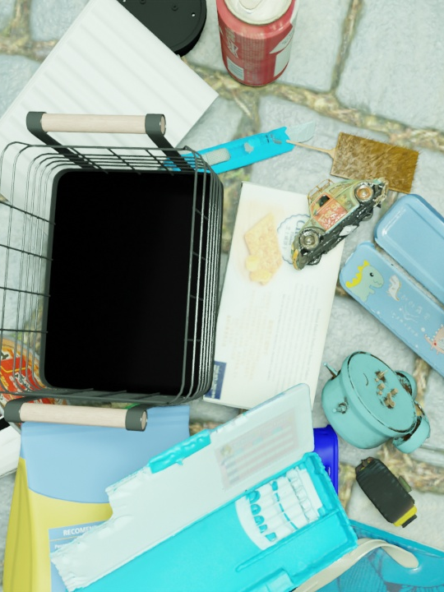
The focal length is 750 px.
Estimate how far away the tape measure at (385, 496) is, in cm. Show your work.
Edge pixels: (361, 460), (412, 521)
Real span ≈ 7.6 cm
Span in pixels = √((412 - 361)² + (521 - 460)²) = 80 px
Distance from the camera = focal length · real span / span in pixels = 750 · 7.6 / 80 = 71.2 cm
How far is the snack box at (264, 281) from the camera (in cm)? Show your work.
Edge pixels: (293, 192), (253, 407)
Real span ≈ 20.8 cm
Span in pixels = √((293 - 253)² + (407 - 192)²) = 219 px
Distance from the camera = focal length · real span / span in pixels = 750 · 20.8 / 219 = 71.2 cm
